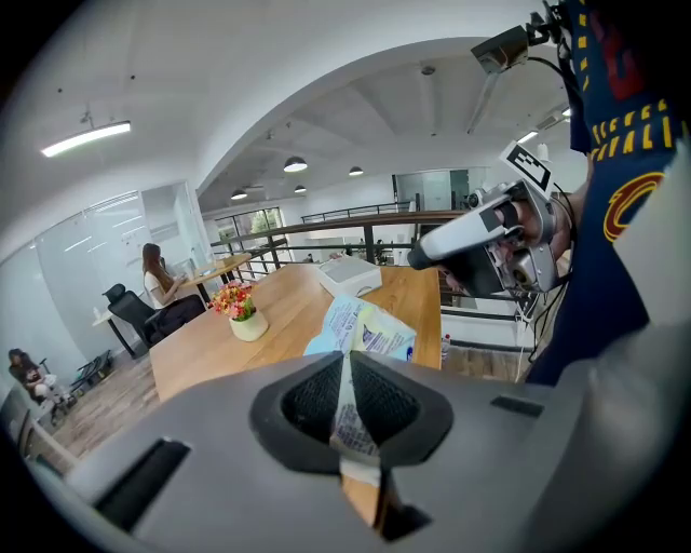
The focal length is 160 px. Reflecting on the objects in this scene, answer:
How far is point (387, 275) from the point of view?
73.5 cm

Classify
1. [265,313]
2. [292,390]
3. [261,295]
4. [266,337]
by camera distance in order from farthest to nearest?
[261,295]
[265,313]
[266,337]
[292,390]

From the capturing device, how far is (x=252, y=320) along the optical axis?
0.458 m

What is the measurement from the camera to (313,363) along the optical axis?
0.089 m

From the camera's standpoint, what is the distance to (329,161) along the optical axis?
562.7cm

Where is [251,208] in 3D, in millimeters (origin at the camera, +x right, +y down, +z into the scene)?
(-3522, -2408, 5346)

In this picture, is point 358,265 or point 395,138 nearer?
point 358,265

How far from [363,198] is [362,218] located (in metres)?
5.733

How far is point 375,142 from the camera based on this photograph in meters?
4.770

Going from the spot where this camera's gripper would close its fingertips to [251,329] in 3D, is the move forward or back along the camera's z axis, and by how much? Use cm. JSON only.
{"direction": "forward", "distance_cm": 34.3}

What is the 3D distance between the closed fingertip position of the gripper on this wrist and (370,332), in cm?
2.4

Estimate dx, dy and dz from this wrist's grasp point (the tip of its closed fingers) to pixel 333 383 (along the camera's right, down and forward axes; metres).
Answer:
(-0.016, 0.019, -0.015)

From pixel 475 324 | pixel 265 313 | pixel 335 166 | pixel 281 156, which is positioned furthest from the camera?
pixel 335 166

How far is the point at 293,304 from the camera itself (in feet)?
2.108

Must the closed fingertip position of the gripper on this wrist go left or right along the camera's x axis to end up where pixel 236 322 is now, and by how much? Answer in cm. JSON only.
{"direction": "left", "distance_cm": 34.5}

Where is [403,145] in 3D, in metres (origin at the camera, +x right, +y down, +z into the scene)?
(1.978, -4.406, 4.564)

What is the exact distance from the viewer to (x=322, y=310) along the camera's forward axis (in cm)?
57.3

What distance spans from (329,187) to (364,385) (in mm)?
7256

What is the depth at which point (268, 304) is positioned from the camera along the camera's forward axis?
26.25 inches

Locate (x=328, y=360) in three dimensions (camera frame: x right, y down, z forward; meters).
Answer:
(-0.011, 0.055, 0.096)

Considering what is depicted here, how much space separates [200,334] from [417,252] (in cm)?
79.9

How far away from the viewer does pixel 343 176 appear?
5.781m

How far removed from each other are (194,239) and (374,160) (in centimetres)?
600.5

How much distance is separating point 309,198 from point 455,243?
7.454 m

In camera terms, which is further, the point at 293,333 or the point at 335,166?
the point at 335,166

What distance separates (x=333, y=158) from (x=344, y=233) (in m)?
3.106

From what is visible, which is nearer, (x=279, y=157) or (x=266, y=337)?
(x=266, y=337)
